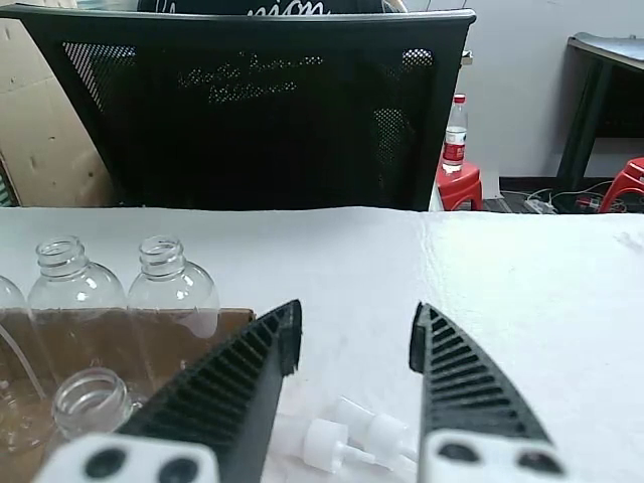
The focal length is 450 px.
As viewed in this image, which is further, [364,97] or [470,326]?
[364,97]

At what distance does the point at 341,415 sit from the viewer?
27.0 centimetres

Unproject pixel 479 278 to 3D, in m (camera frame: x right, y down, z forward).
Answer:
(0.129, 0.031, 0.393)

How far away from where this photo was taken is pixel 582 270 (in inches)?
15.81

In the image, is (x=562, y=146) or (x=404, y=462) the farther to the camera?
(x=562, y=146)

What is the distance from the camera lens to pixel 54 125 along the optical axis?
4.151 ft

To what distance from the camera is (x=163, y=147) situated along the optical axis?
62.9 centimetres

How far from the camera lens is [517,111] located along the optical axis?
2059 mm

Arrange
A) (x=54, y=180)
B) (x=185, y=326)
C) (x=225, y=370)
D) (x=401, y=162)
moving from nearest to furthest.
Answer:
(x=225, y=370) → (x=185, y=326) → (x=401, y=162) → (x=54, y=180)

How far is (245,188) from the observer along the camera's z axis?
66.8cm

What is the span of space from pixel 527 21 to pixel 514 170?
0.658m

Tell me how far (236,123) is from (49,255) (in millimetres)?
414

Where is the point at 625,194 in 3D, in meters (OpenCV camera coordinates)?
(1.072, -0.172, 1.657)

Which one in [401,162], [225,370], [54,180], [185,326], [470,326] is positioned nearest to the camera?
[225,370]

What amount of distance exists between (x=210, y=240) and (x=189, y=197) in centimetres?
26.2

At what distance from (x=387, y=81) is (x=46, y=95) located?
111.3 centimetres

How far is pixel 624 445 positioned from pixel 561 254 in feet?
0.661

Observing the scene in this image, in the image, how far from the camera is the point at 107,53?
544 mm

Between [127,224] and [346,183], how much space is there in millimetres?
299

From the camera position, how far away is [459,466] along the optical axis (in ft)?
0.239

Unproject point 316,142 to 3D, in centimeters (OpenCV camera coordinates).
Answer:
(-1.9, -13.2, 60.2)

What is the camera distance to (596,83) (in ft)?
6.275

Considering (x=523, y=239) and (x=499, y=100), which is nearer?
(x=523, y=239)
